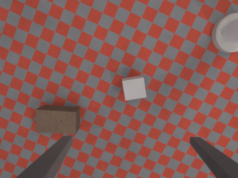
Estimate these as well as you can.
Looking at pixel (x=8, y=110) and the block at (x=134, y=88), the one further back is pixel (x=8, y=110).
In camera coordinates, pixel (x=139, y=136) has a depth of 44.4cm.
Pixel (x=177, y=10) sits 38.9cm from the camera.
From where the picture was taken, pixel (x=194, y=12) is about 38.9cm away.
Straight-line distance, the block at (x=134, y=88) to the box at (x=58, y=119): 20.2cm.
